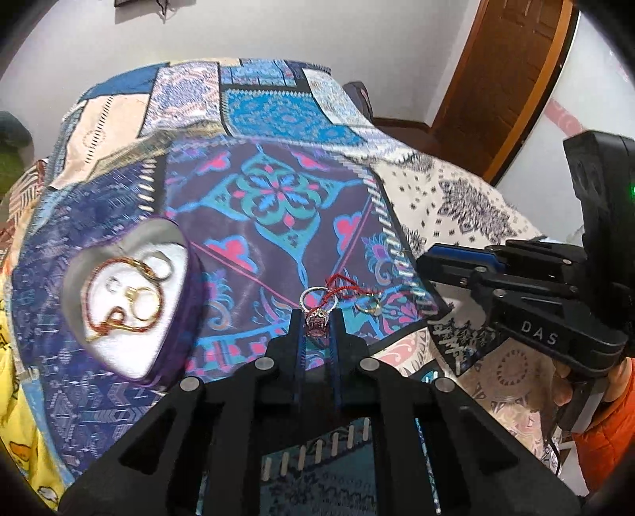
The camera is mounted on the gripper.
- Depth-wise, the purple heart-shaped tin at (131,301) or the patterned bedspread at (277,198): which comes first?
- the purple heart-shaped tin
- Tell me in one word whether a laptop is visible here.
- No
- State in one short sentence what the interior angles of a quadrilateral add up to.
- The interior angles of a quadrilateral add up to 360 degrees.
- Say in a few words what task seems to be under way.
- Sorting or picking up jewelry
- Straight-line distance, the spot at (393,172) to the spot at (131,325)?
- 0.271 meters
- i need the depth for the spot at (131,196)
- 0.157 meters
- What is the direct line distance between the patterned bedspread at (277,198) and the purple heart-shaped tin at (131,301)?
- 0.129 meters
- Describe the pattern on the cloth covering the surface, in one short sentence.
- It has a patchwork-style print with floral and ornamental motifs.
